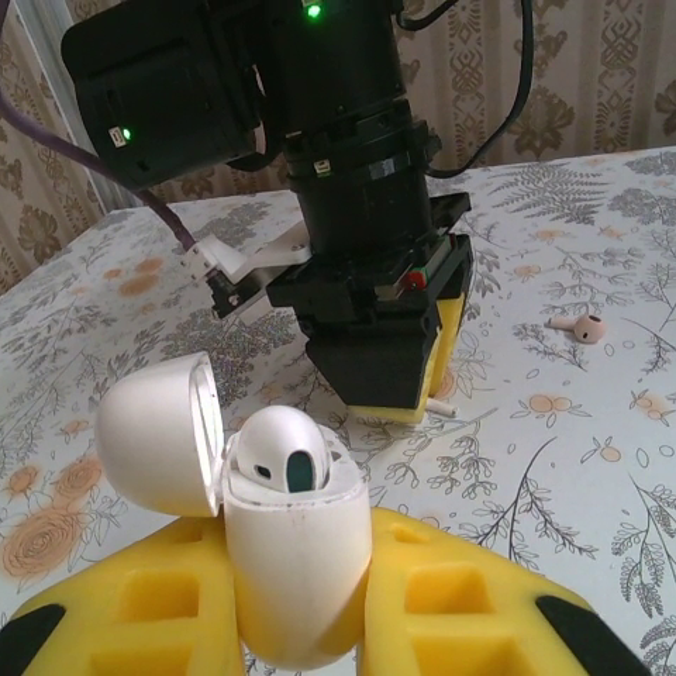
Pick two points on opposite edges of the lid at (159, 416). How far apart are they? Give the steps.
True size ≈ 2.0 cm
Edge pixels: (159, 364), (159, 511)
Apparent size = 511 − 364 = 147 px
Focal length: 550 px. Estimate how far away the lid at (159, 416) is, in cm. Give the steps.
Distance = focal length × true size ÷ apparent size = 550 × 2.0 ÷ 147 = 7.5 cm
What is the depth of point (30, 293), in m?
0.564
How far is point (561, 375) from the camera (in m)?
0.294
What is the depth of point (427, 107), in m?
0.600
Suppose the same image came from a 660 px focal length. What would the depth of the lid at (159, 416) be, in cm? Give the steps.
Distance = focal length × true size ÷ apparent size = 660 × 2.0 ÷ 147 = 9.0 cm
